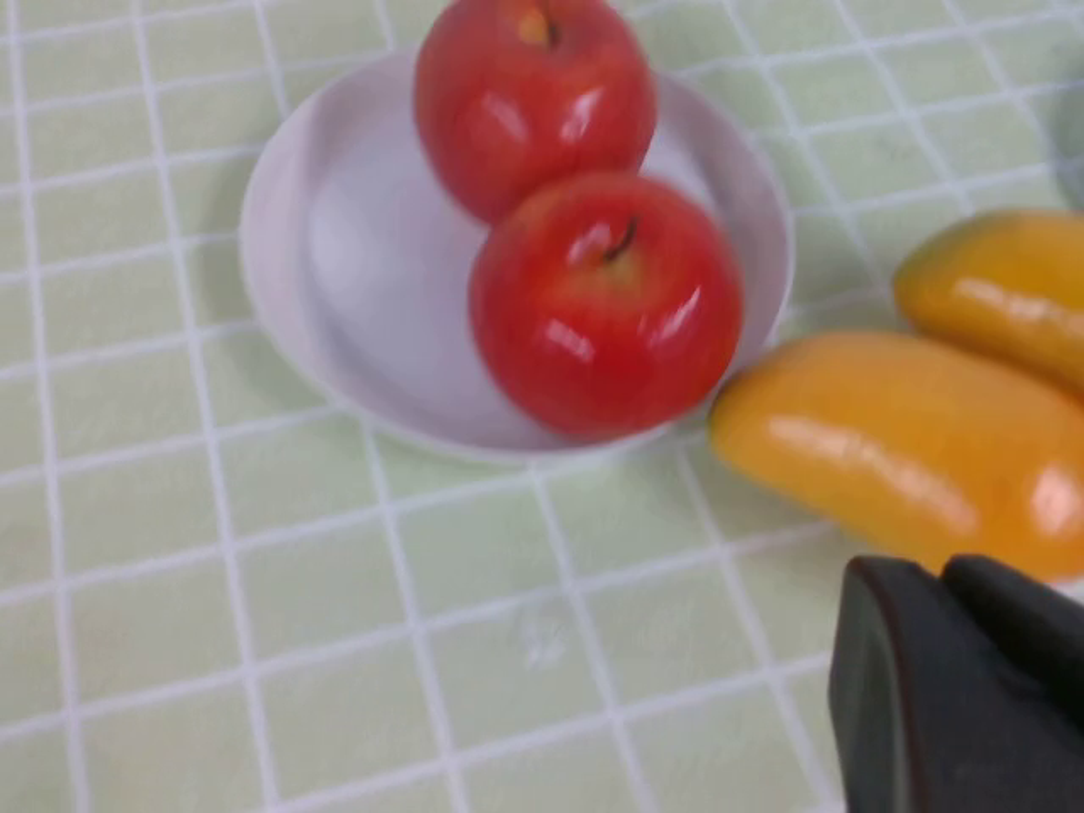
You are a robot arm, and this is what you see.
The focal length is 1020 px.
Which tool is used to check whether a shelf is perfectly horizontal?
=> A spirit level
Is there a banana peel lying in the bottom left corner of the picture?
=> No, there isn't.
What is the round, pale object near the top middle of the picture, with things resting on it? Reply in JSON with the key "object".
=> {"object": "plate"}
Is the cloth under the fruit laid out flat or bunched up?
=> The cloth is laid out flat.
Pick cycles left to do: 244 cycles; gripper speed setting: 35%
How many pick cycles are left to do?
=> 244 cycles
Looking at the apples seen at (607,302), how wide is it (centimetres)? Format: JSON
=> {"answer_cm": 7.6}
